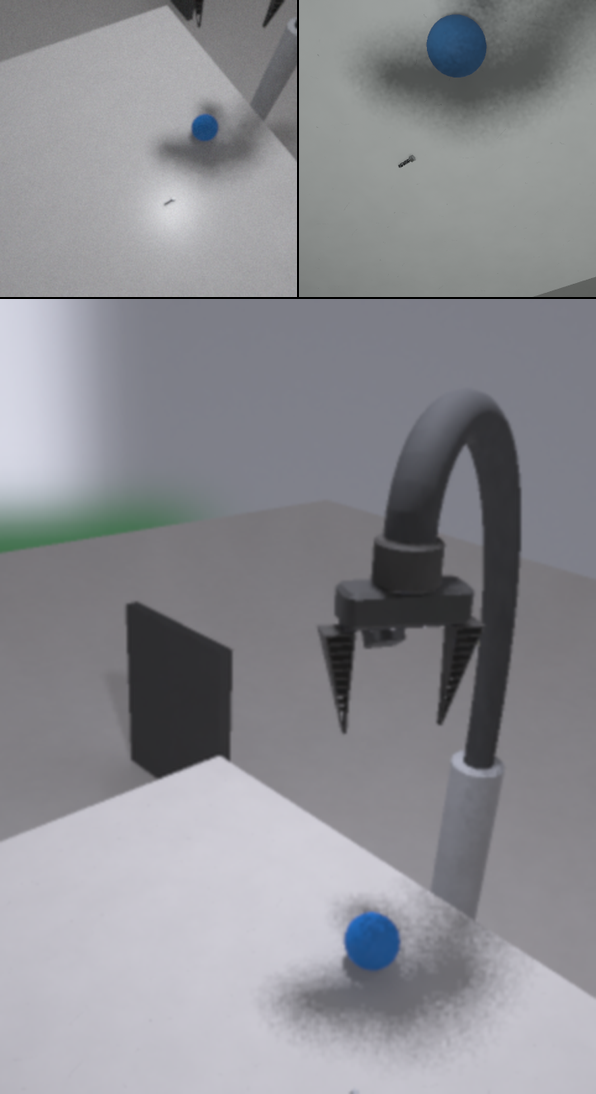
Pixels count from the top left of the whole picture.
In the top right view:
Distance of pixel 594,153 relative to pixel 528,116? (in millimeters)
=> 131
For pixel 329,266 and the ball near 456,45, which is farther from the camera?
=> pixel 329,266
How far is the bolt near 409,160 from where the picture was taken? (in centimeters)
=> 46.1
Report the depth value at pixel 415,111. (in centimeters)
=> 42.0
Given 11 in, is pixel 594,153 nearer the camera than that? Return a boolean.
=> false
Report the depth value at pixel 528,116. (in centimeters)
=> 41.3
